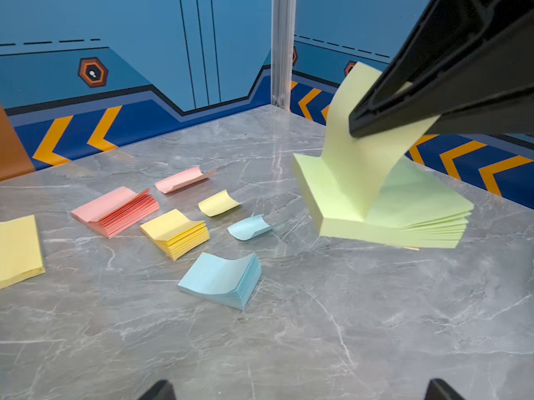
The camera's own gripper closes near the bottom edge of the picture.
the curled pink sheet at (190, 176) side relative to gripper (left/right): left
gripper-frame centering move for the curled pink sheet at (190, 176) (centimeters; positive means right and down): [-18.1, 4.3]
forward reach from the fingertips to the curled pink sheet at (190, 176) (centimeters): 39.3
